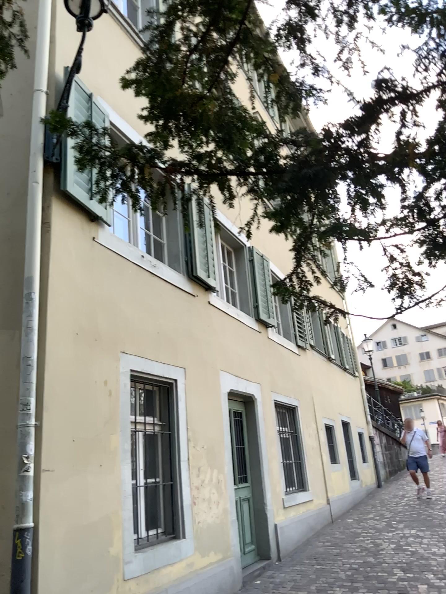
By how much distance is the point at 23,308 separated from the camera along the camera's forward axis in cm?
349

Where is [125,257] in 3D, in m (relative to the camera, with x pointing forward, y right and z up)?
(4.65, -0.92, 0.36)

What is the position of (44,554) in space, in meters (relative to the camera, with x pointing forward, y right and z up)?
(3.04, -1.10, -1.59)

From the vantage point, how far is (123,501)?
3.86 metres

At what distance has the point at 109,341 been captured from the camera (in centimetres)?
415

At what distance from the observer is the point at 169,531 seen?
14.9ft

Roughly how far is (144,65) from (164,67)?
3.0 inches

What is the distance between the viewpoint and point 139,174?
184 centimetres

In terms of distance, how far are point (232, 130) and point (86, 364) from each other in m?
2.44

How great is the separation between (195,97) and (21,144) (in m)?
2.32

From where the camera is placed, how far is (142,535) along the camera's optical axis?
162 inches

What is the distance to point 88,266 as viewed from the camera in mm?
4094

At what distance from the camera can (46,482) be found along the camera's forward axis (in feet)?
10.4

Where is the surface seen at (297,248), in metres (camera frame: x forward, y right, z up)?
(1.96, 0.29, 0.19)

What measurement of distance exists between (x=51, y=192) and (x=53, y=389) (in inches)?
58.5

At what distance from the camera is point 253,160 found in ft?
5.63

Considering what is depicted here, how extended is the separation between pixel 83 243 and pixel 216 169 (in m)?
2.54

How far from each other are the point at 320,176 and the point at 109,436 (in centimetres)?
351
